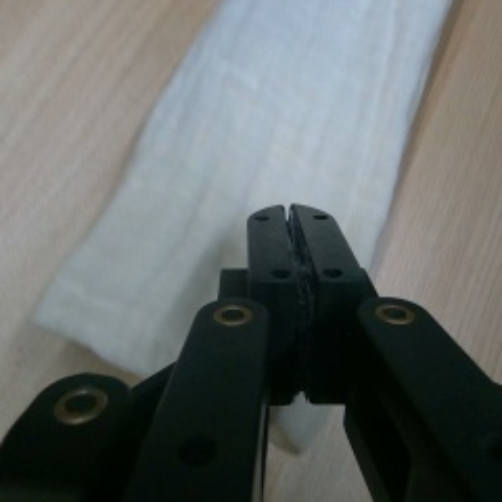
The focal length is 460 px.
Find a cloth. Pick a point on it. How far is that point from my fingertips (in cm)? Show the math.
Where the fingertips would meet: pixel (295, 259), depth ≈ 11.2 cm
Cloth: pixel (279, 124), depth ≈ 14.4 cm
Ahead = object depth - fingertip depth = 14.4 - 11.2 = 3.2 cm
Right of the fingertips ≈ -0.2 cm
Down from the fingertips ≈ -4.2 cm
Distance = √(ahead² + right² + down²) = √(3.2² + (-0.2)² + (-4.2)²) = 5.3 cm
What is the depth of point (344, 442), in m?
0.12
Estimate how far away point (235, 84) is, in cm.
14.6
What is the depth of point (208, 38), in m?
0.15
